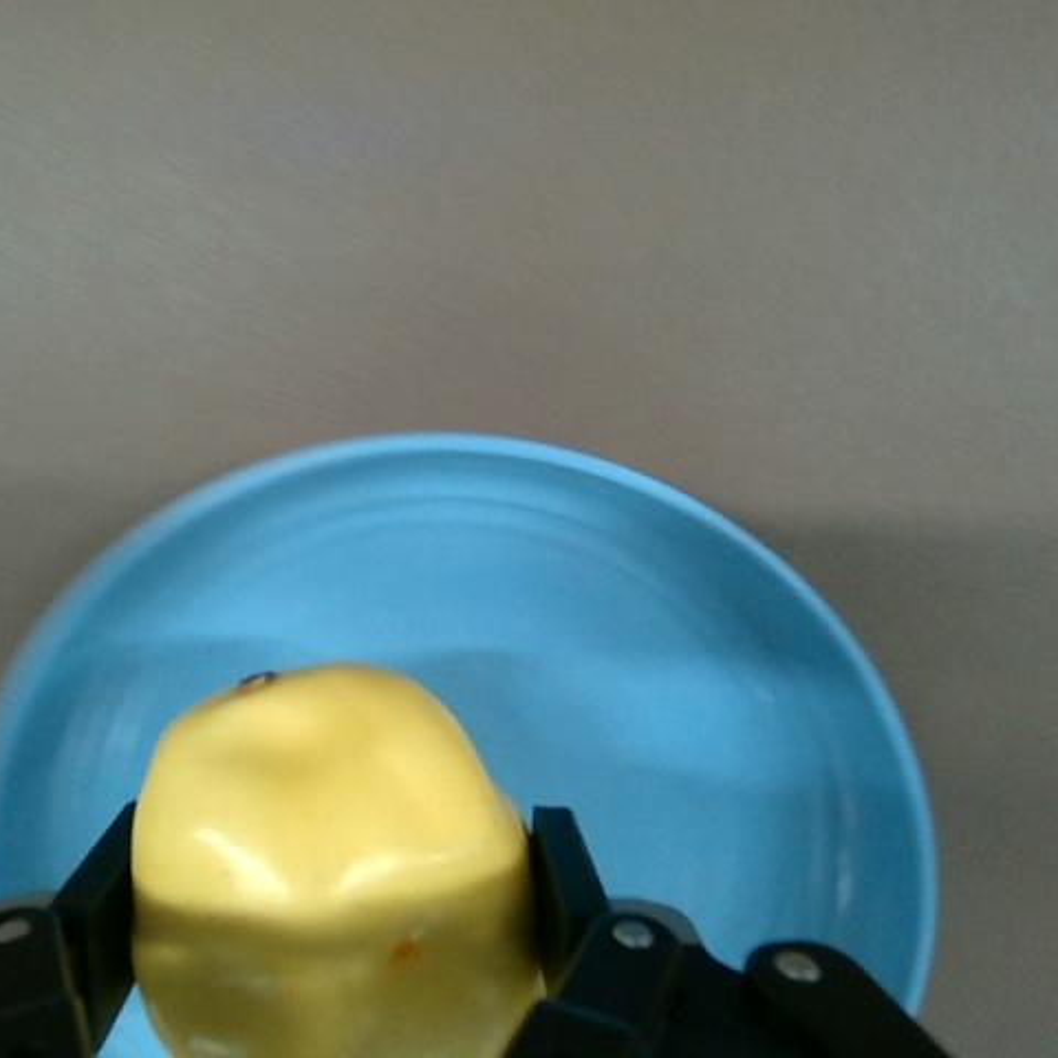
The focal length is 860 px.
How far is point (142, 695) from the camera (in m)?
0.18
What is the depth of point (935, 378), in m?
0.17
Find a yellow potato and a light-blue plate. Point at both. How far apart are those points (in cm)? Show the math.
Yellow potato: pixel (329, 847), depth ≈ 12.1 cm
Light-blue plate: pixel (627, 640), depth ≈ 17.9 cm
Gap across the image ≈ 6.1 cm
Depth gap = 17.9 − 12.1 = 5.8 cm
Distance = √(gap across the image² + depth gap²) = √(6.1² + 5.8²) = 8.4 cm
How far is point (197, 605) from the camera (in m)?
0.18
